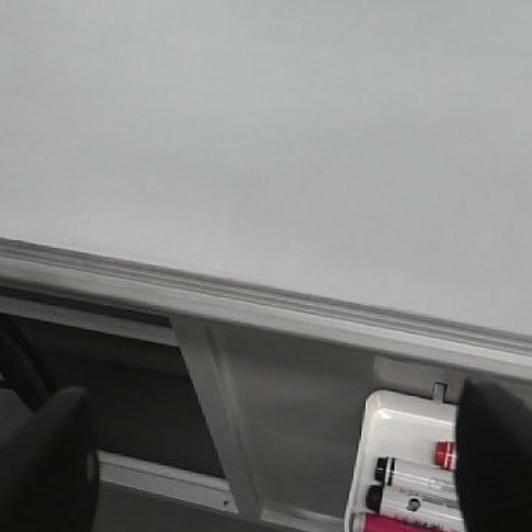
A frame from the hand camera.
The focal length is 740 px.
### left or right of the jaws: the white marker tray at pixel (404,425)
right

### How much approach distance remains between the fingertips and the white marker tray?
around 0.252 m

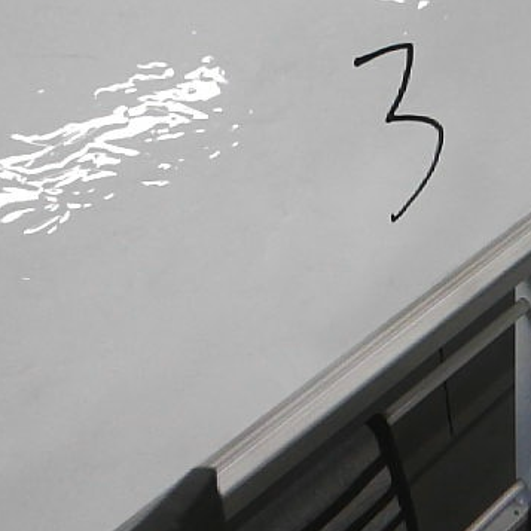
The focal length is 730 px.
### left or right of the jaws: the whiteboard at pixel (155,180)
left

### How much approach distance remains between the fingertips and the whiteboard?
around 0.209 m

